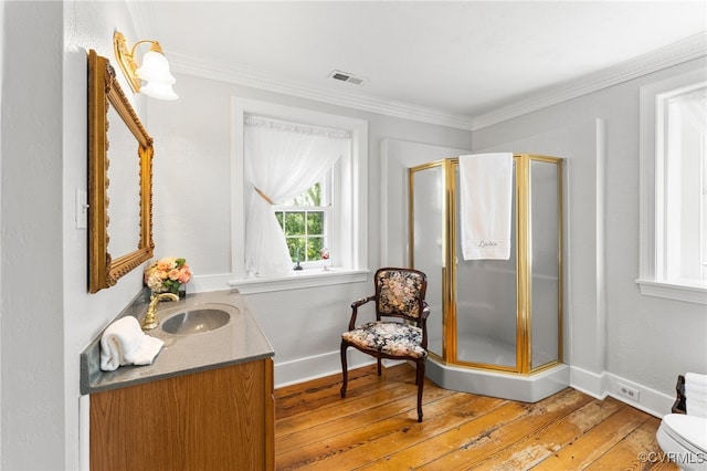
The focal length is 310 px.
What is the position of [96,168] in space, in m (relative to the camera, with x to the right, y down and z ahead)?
(-0.78, -0.20, 0.94)

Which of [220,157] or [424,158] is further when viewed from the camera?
[424,158]

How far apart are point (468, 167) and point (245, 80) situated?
5.90 feet

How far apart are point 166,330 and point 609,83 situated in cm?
329

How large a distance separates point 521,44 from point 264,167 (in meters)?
1.94

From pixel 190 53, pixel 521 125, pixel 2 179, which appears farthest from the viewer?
pixel 521 125

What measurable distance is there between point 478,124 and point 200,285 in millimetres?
3040

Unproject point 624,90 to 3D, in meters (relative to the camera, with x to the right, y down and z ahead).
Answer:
(1.93, -1.03, 2.20)

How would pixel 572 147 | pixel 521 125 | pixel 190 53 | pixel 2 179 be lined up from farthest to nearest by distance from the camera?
pixel 521 125 → pixel 572 147 → pixel 190 53 → pixel 2 179

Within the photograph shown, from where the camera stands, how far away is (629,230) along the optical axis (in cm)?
220

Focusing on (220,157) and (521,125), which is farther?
(521,125)

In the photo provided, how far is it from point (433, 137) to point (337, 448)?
273 cm

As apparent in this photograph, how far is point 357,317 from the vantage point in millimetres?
2729

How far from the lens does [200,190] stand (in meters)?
2.16

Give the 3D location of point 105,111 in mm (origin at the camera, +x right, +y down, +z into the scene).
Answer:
(-801, -401, 999)

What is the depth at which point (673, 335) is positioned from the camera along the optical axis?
79.0 inches

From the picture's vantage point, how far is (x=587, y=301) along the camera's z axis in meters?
2.37

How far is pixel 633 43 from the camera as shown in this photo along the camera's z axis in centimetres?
192

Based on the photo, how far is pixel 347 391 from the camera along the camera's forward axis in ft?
7.72

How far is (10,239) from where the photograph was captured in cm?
74

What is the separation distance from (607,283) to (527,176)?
39.9 inches

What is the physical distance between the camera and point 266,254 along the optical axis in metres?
2.42

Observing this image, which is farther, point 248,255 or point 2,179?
point 248,255
